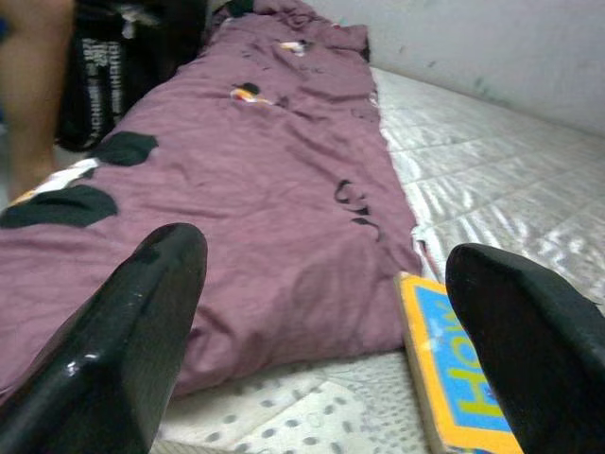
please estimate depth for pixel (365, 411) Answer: 26.6 cm
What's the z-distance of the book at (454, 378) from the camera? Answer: 29.2 cm
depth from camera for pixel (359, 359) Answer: 30.1 cm
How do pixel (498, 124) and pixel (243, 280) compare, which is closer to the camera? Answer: pixel (243, 280)
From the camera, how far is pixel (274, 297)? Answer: 24.0 cm
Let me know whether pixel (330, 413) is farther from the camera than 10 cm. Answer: yes
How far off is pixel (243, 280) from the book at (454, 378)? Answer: 18.0 cm
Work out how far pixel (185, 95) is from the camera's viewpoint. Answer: 62.5 cm
